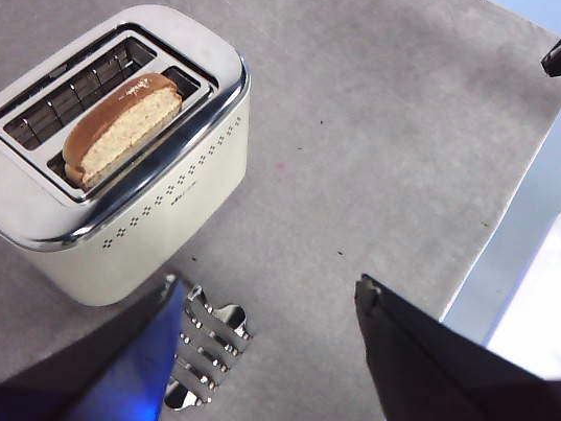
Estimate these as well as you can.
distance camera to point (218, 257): 534 millimeters
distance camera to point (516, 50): 714 millimeters
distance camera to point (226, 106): 412 millimeters
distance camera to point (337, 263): 542 millimeters
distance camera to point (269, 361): 489 millimeters
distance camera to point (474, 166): 615 millimeters
